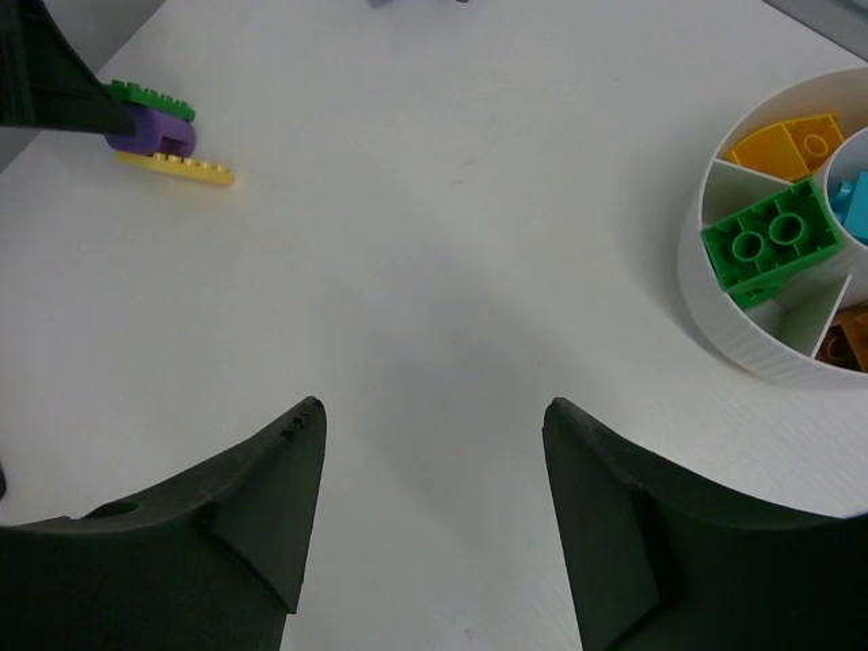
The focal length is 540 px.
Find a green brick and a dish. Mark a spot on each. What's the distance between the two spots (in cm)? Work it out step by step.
Green brick: pixel (766, 244), depth ≈ 22.9 cm
Dish: pixel (739, 319), depth ≈ 24.1 cm
Offset across the image ≈ 3.2 cm
Depth offset = 24.1 - 22.9 = 1.2 cm
Straight-line distance = sqrt(offset across the image^2 + depth offset^2) = sqrt(3.2^2 + 1.2^2) = 3.4 cm
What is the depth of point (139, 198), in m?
0.458
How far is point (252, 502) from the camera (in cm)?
9.1
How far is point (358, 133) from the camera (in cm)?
41.7
